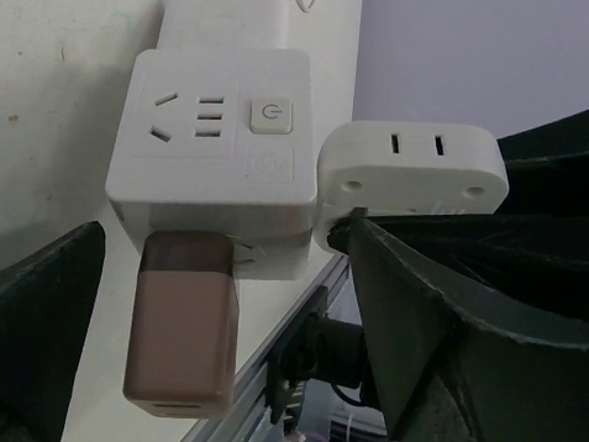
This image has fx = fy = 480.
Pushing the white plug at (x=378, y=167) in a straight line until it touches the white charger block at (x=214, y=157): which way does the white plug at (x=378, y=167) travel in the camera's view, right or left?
left
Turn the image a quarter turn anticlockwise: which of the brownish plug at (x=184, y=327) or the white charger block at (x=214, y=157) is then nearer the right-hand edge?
the brownish plug
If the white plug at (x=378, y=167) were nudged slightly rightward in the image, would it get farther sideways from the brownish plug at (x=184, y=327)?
yes
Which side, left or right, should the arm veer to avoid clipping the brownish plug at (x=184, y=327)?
right
